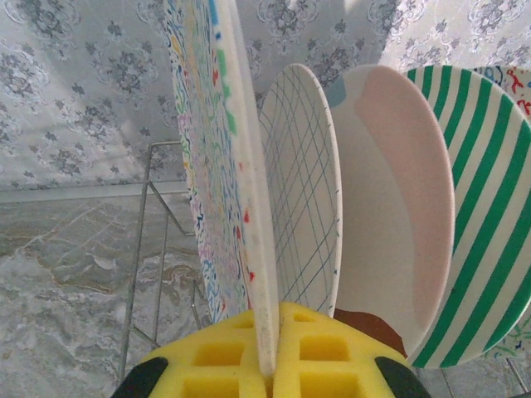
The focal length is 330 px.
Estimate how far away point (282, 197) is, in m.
0.278
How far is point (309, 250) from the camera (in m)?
0.216
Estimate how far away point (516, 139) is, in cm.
19.2
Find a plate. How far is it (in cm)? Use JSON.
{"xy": [487, 134], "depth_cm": 21.2}
